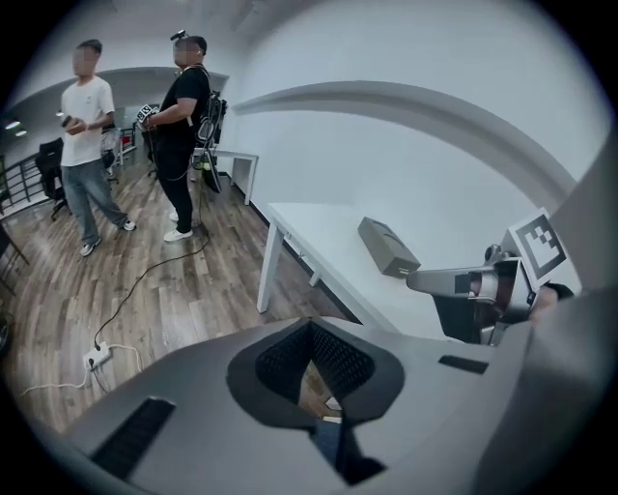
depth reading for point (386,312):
29 cm.
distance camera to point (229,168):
274 cm.
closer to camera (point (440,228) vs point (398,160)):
Point (440,228).
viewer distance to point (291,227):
46 cm.
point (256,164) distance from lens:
186 cm.
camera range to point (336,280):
36 cm.
